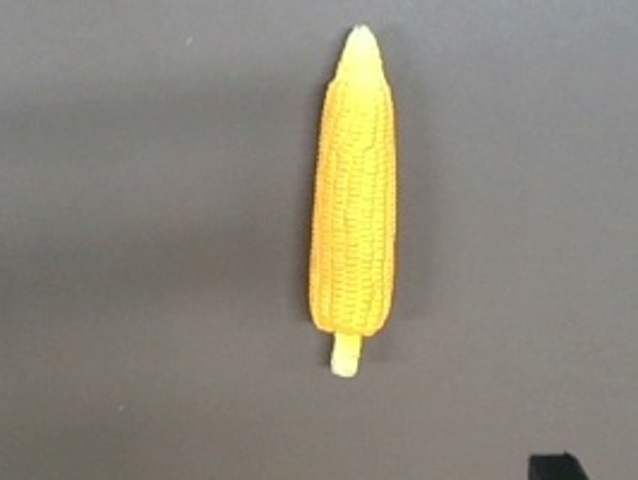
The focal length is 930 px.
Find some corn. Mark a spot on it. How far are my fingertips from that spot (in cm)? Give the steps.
Where the fingertips would meet: at (259, 469), depth ≈ 16.4 cm
Corn: at (353, 176), depth ≈ 53.2 cm
Forward = object depth - fingertip depth = 53.2 - 16.4 = 36.8 cm
Right of the fingertips ≈ 3.0 cm
Down from the fingertips ≈ -3.4 cm
Straight-line distance = √(forward² + right² + down²) = √(36.8² + 3.0² + (-3.4)²) = 37.1 cm
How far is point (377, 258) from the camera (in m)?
0.54
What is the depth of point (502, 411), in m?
0.59
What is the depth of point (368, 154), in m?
0.53
